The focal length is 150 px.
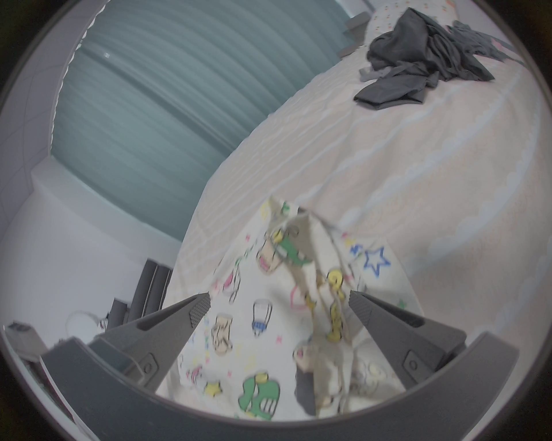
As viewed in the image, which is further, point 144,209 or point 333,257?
point 144,209

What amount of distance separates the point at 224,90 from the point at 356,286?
146.0cm

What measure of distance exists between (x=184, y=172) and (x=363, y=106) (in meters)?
1.650

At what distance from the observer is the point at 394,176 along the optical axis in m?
0.131

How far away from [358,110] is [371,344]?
1.160 feet

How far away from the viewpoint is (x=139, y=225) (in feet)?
5.291

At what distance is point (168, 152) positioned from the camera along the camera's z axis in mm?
1197

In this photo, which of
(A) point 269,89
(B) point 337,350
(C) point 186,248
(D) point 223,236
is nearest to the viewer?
(B) point 337,350

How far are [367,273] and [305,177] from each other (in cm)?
18.6

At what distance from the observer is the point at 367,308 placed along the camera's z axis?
6.6 cm

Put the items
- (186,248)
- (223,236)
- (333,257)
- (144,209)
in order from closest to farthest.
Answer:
(333,257), (223,236), (186,248), (144,209)

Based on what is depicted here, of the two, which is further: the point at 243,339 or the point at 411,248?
the point at 243,339

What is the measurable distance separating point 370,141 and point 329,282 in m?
0.201

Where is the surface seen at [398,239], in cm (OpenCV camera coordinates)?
(10.5, 1.5, 10.5)

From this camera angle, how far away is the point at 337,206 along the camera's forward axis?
17.1 cm

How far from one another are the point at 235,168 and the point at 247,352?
2.254 feet

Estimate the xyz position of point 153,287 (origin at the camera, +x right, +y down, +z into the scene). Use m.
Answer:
(-1.484, 0.806, 1.387)

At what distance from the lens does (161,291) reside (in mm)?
1441

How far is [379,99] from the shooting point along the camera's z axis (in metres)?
0.183

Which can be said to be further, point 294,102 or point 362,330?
point 294,102

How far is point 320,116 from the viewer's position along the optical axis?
33.0cm

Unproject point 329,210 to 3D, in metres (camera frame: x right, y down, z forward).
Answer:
(0.066, -0.013, 0.177)

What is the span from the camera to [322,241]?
0.444 ft
